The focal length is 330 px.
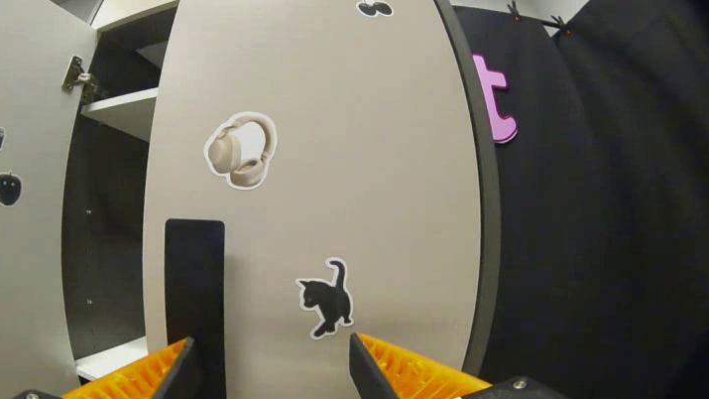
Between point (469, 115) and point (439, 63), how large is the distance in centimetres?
6.1

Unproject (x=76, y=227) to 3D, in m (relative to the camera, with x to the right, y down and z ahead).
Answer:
(-0.379, 0.050, 0.312)

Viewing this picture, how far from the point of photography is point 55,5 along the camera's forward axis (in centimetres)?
19.7

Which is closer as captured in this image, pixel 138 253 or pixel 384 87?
pixel 384 87

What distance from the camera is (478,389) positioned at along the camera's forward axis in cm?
8.8

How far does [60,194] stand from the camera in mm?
279

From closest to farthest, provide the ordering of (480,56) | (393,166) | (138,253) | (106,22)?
(393,166)
(106,22)
(138,253)
(480,56)

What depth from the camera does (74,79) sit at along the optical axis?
0.275 m

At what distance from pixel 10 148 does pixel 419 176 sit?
17.01 inches

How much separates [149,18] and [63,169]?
28.4 centimetres

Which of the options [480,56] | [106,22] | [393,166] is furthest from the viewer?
[480,56]

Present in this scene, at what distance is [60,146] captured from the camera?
0.892 ft

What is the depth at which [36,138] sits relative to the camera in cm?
22.7

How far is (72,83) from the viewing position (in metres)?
0.274

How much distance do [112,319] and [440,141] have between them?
554mm

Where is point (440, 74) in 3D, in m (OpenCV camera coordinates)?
(0.083, -0.122, 0.256)

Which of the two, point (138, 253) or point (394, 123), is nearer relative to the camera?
point (394, 123)

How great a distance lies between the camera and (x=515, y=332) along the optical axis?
64.5 centimetres

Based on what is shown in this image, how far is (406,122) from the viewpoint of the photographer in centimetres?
24.6

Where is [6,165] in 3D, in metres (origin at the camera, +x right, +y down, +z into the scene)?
(-0.375, -0.042, 0.184)

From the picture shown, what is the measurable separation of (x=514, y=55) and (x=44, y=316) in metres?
1.237

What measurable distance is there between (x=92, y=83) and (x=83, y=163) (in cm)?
13.9
